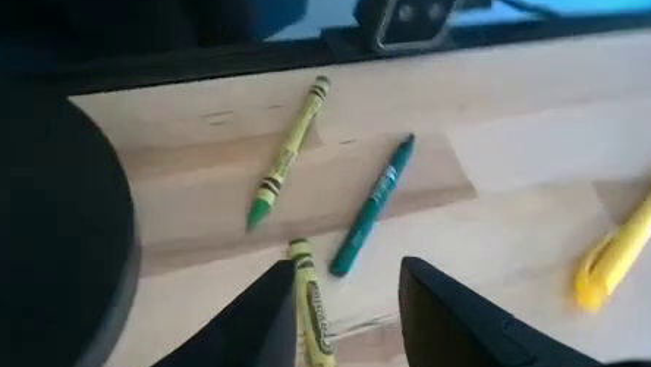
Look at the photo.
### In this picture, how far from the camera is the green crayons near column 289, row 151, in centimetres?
22.3 cm

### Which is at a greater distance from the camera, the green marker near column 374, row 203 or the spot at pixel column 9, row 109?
The green marker near column 374, row 203

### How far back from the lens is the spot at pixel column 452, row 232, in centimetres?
22.1 cm

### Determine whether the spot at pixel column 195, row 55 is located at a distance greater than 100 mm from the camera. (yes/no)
Yes

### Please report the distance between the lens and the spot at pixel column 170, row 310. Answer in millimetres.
174 mm

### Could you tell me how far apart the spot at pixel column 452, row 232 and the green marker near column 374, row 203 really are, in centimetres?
3.9 cm

